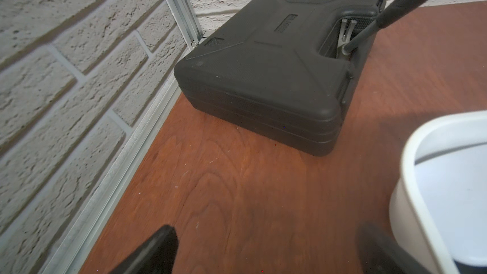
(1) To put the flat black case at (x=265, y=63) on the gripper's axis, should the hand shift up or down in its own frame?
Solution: up
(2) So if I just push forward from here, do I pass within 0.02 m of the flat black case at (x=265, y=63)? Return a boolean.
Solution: false
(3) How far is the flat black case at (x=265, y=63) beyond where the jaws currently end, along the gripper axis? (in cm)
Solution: 12.8 cm
